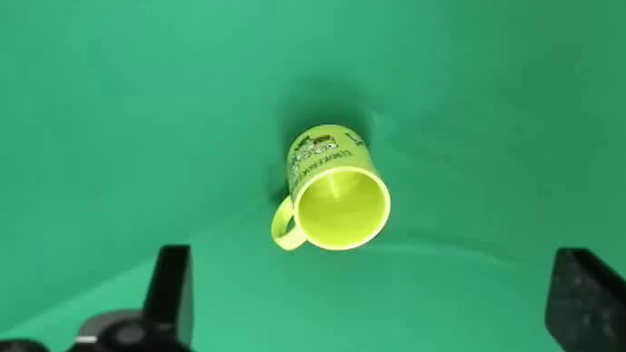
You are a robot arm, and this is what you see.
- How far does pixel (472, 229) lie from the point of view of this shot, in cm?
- 73.8 cm
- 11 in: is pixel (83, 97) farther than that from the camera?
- yes
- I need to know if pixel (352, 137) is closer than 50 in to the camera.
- yes
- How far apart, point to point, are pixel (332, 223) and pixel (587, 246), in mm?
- 309 mm
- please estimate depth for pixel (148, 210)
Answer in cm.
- 68.1 cm
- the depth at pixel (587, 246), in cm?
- 76.7 cm
